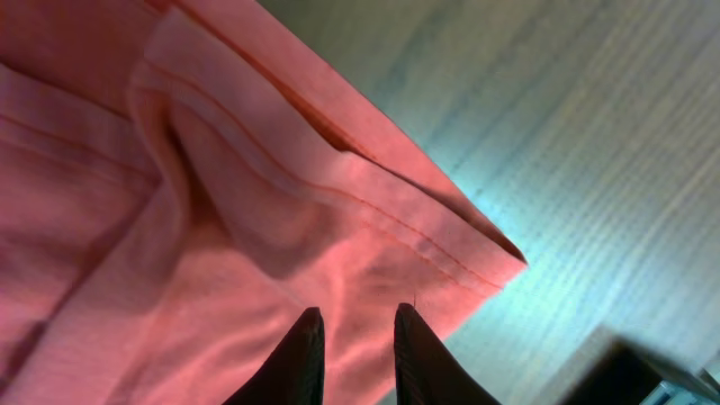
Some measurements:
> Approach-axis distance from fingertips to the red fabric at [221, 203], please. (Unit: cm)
About 3.0 cm.
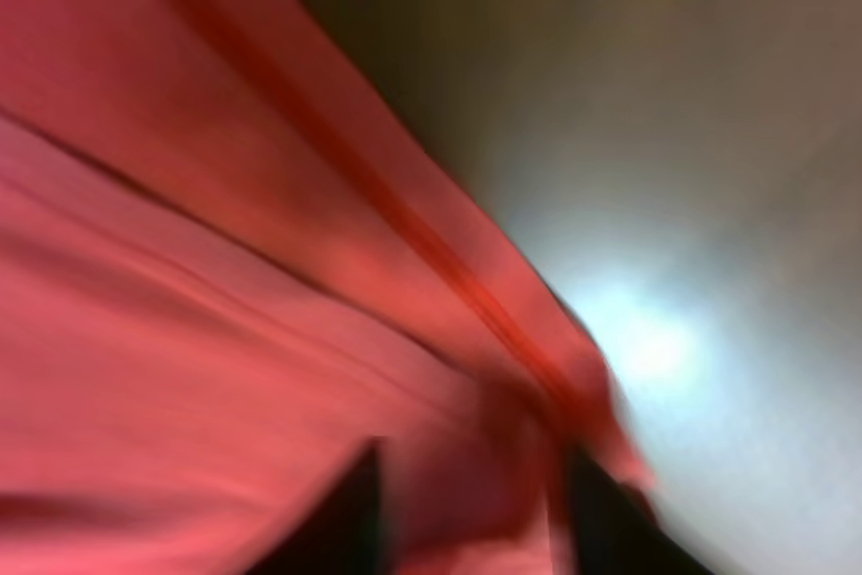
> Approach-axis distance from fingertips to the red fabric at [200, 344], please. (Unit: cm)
About 4.0 cm.
